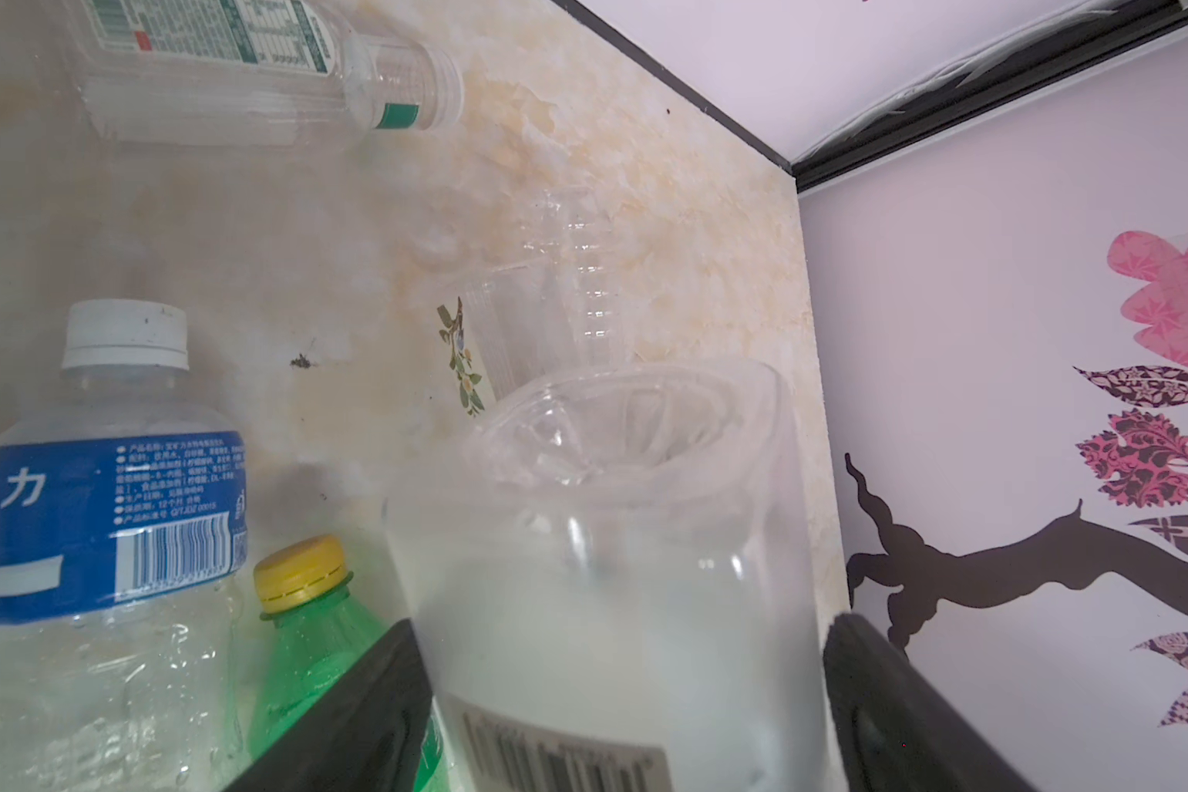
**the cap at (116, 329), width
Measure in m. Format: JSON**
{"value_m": 0.020}

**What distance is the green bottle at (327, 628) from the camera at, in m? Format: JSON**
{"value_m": 0.201}

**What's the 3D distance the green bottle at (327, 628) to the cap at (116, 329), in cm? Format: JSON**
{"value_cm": 12.3}

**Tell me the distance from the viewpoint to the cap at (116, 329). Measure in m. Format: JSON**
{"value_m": 0.168}

